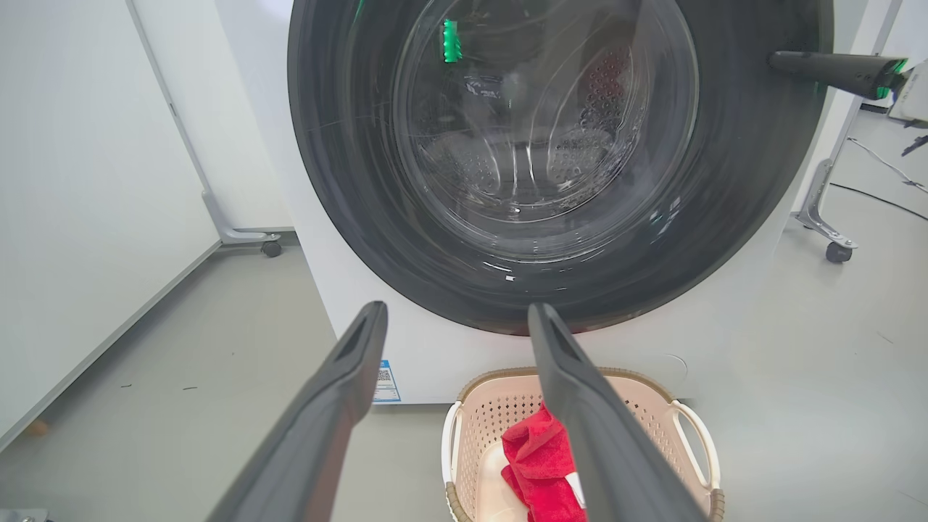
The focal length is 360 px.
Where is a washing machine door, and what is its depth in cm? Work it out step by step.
Pixel: (349, 146)
Edges: (305, 167), (797, 167)
Size in the image = 797 - 305 = 492 px
True size ≈ 45.6 cm
Depth = focal length * true size / size in the image = 360 * 45.6 / 492 = 33.4 cm
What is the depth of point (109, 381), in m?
0.687
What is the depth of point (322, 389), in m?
0.071
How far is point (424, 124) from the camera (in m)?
0.372
